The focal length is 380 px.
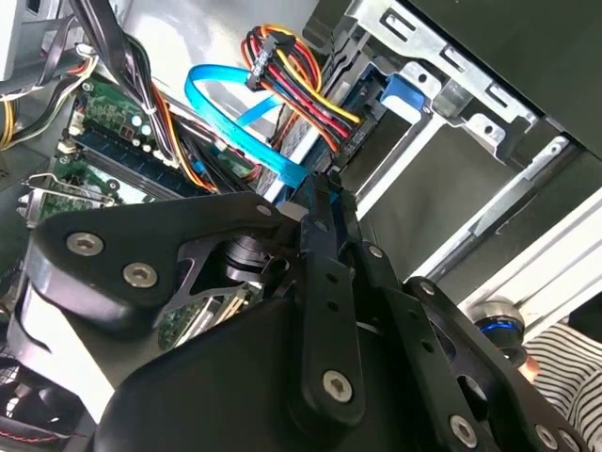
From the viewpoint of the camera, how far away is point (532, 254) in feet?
1.244

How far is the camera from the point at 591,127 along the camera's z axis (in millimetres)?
133

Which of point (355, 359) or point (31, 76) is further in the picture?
point (31, 76)

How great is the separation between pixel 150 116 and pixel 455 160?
19.6 cm

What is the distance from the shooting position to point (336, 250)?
11.1cm

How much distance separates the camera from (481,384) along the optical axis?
0.095 meters

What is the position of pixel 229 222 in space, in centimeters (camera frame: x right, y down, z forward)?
(-1.8, 0.0, 9.8)

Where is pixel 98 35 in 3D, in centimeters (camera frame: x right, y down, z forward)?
(-9.5, -9.0, 17.5)

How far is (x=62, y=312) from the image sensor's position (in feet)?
0.215

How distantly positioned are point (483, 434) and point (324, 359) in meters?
0.032

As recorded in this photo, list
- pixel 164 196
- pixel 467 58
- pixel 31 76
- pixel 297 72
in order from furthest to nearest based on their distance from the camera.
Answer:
pixel 164 196
pixel 31 76
pixel 297 72
pixel 467 58

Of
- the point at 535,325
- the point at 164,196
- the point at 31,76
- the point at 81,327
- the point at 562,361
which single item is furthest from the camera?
the point at 562,361

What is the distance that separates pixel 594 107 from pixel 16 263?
0.470 metres

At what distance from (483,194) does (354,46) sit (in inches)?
3.96

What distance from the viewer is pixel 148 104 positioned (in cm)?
23.2

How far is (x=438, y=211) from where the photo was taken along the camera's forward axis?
0.226m

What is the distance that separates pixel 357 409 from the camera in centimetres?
6.1

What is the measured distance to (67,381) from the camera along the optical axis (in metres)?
0.070

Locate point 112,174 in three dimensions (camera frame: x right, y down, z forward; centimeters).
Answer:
(-15.6, -4.1, 30.9)

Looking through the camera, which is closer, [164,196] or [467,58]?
[467,58]

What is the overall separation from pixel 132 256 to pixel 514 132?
0.474 feet

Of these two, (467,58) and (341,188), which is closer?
(467,58)

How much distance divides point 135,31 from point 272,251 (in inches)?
10.12
